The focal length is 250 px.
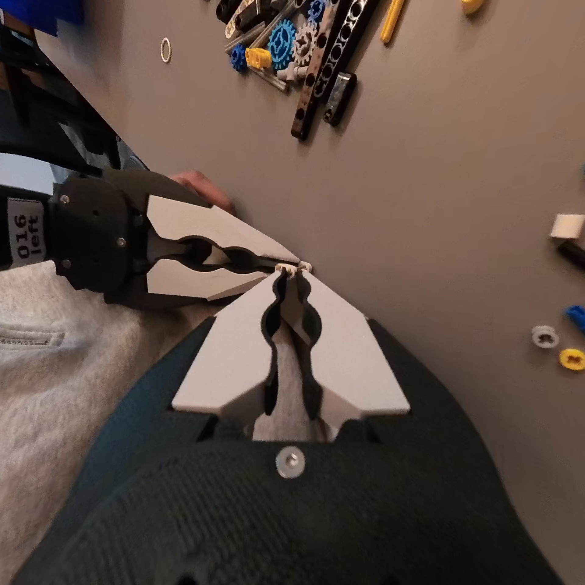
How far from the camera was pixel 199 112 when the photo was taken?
210 mm

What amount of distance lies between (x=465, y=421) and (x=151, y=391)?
0.082 meters

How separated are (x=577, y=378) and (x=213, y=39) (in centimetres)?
29.4

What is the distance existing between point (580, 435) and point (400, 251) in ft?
0.355

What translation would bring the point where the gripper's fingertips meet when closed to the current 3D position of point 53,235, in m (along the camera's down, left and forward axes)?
(-0.022, 0.153, 0.004)

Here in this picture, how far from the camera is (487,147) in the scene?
102mm

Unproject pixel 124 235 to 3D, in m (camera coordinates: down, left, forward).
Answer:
(-0.036, 0.106, 0.155)

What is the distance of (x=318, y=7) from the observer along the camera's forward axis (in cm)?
12.5

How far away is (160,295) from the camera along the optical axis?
16.7cm

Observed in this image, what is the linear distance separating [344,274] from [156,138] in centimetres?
25.7

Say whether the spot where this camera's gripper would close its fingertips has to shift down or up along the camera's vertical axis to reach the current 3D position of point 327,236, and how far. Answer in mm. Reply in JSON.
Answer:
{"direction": "up", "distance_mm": 22}

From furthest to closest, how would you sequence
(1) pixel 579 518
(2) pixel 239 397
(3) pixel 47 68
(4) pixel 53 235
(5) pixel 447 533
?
1. (3) pixel 47 68
2. (4) pixel 53 235
3. (1) pixel 579 518
4. (2) pixel 239 397
5. (5) pixel 447 533

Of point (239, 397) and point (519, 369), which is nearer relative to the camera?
point (239, 397)

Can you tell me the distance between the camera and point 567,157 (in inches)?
3.52

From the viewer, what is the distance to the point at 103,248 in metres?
0.157

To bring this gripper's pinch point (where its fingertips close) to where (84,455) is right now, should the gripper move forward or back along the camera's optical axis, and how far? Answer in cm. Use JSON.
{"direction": "forward", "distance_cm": 2.0}

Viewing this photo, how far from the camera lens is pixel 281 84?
0.490ft

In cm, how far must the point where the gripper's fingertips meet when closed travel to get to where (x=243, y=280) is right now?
3.4

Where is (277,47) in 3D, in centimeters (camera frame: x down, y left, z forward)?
(-14.3, 0.9, 14.3)

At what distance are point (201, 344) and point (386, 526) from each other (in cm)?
6.6

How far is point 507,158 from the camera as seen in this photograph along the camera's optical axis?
99 millimetres

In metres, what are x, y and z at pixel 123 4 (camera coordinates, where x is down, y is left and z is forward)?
(-0.284, 0.166, 0.241)

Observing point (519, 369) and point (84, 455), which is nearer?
point (519, 369)

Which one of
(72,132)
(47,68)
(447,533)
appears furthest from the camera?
(72,132)

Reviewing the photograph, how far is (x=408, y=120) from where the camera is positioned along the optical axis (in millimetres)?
117

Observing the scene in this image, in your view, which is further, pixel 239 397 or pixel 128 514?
pixel 239 397

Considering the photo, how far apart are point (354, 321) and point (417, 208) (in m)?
0.073
